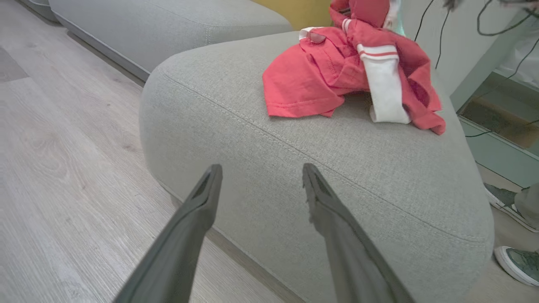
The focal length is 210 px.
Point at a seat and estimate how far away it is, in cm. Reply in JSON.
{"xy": [337, 176], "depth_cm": 23.6}
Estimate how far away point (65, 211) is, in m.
0.43
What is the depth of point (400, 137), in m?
0.28
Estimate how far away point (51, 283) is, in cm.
33.5
